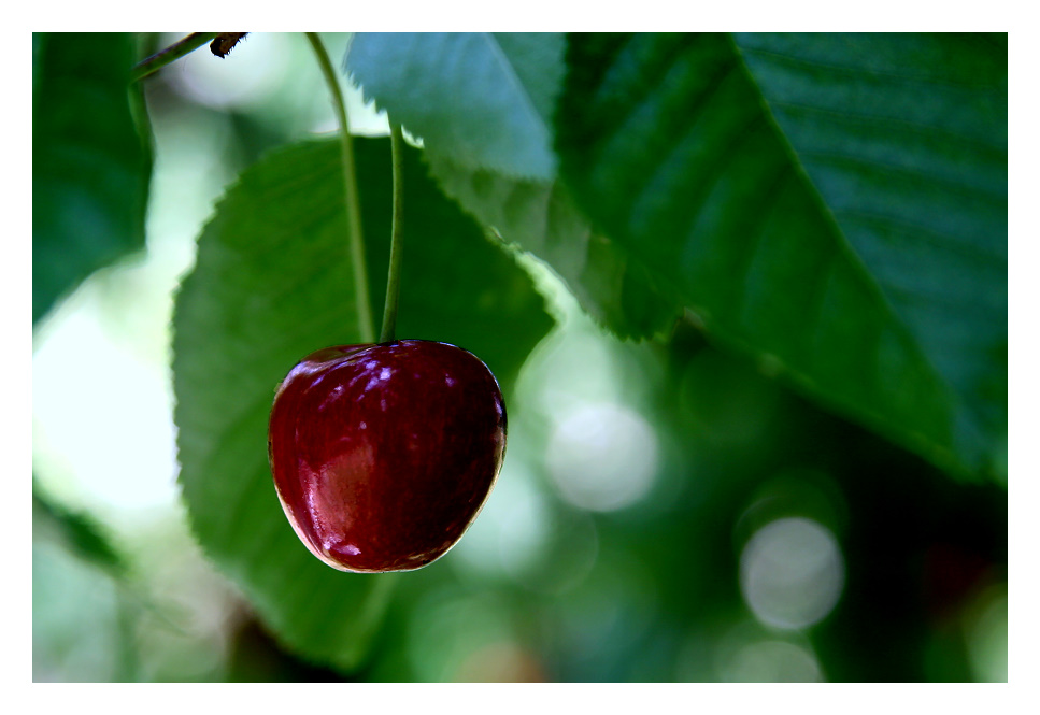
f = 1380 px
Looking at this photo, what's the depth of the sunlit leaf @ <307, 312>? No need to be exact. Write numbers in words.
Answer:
One hundred fifty-six millimetres
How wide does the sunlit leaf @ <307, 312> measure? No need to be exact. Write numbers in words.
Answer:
Thirty-eight millimetres
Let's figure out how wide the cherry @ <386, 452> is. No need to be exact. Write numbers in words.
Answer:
Twenty-three millimetres
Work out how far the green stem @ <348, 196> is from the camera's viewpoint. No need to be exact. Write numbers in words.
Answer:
One hundred fifty-two millimetres
